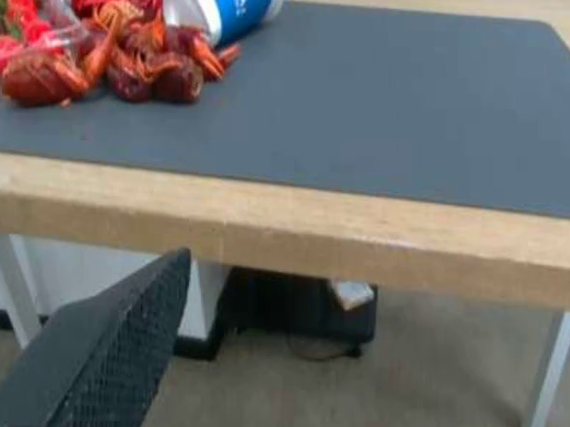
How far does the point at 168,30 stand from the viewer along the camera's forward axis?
1.351 ft

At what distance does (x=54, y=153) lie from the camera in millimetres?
311

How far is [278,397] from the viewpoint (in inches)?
44.71

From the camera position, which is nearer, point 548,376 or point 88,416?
point 88,416

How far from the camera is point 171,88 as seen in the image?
359 mm

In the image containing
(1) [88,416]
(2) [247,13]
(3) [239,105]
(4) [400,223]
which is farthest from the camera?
(2) [247,13]

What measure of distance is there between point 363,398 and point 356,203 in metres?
0.952

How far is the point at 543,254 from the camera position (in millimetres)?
207

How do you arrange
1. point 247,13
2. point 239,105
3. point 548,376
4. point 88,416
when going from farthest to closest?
point 548,376 > point 247,13 > point 239,105 > point 88,416

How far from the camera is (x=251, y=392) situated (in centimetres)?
114.9

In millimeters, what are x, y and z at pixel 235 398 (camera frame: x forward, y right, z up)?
(1137, -114, -332)

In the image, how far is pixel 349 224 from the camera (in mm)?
233

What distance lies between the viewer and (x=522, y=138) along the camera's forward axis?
295 mm

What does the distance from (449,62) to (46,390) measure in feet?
1.335

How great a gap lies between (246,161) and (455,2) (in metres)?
0.456

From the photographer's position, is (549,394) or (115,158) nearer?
(115,158)

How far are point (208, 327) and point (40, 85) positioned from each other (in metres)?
0.911

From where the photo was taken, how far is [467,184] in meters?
0.254

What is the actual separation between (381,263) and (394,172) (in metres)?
0.058

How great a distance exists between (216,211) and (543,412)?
38.31 inches

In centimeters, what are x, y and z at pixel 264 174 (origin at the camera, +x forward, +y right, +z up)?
(27.6, -1.0, 1.6)

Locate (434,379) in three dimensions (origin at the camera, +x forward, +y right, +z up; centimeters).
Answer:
(115.2, 38.1, -31.8)

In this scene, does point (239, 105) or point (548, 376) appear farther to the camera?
point (548, 376)
